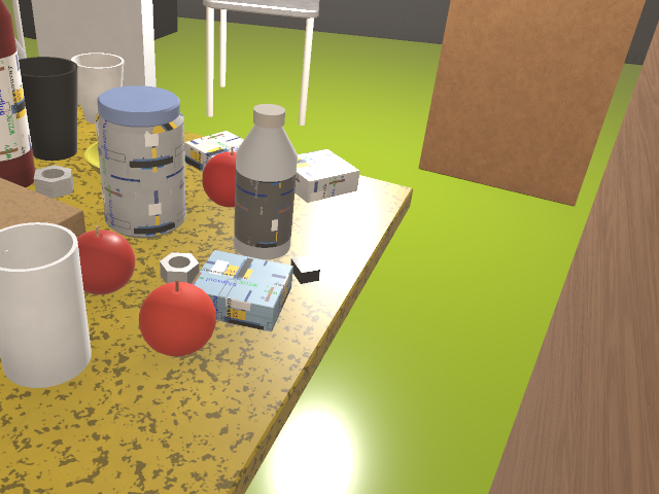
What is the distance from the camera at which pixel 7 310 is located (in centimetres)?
45.3

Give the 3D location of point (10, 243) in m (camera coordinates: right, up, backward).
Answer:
(-0.238, 0.003, -0.484)

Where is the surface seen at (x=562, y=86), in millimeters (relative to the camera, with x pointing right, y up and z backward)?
(763, 524, -2121)

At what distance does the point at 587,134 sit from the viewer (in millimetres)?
2165

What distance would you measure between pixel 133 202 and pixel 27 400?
0.770ft

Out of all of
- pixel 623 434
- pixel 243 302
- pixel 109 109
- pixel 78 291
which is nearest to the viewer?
pixel 623 434

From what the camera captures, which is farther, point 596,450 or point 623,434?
point 596,450

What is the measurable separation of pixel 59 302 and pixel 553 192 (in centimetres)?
209.8

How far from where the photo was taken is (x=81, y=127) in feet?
2.965

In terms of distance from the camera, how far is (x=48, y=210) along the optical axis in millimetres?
644

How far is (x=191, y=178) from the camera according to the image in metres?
0.806

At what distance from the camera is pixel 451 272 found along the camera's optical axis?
185.9cm

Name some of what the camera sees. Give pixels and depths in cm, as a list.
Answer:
- jar (141,161): 62.8 cm
- box (245,288): 57.9 cm
- cup (97,79): 87.5 cm

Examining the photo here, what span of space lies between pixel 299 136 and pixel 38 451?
7.289 ft

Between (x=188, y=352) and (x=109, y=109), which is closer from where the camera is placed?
(x=188, y=352)

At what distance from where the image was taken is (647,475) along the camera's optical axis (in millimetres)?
307

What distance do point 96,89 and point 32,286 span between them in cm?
51.4

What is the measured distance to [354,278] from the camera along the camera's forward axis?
658 millimetres
